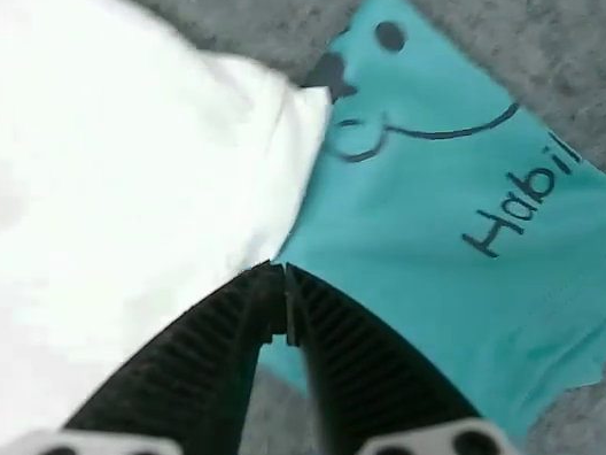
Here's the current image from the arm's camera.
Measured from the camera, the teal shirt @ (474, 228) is nineteen centimetres away.
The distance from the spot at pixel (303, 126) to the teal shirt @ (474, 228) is seven centimetres.
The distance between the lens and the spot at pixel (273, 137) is eighteen centimetres.
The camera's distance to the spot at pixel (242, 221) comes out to nineteen centimetres.
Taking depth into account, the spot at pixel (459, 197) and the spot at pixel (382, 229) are three centimetres apart.
